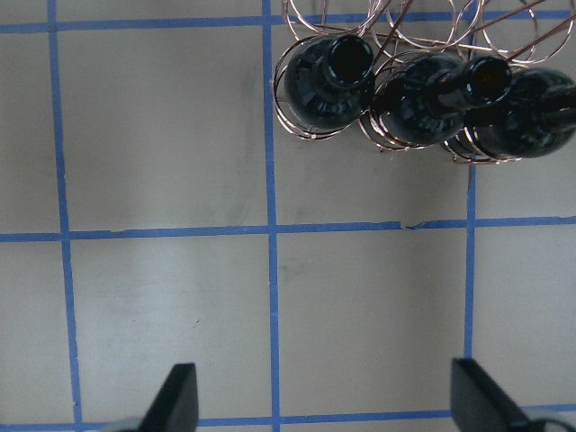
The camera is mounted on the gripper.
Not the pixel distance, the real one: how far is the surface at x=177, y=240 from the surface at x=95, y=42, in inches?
About 9.6 in

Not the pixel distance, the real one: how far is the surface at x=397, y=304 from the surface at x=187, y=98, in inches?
About 13.7 in

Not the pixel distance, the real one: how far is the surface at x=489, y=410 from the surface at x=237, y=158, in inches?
About 15.9 in

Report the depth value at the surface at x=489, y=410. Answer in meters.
About 0.117 m

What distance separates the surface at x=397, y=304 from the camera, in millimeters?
About 505 mm

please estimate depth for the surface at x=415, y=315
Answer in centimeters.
About 50.6 cm

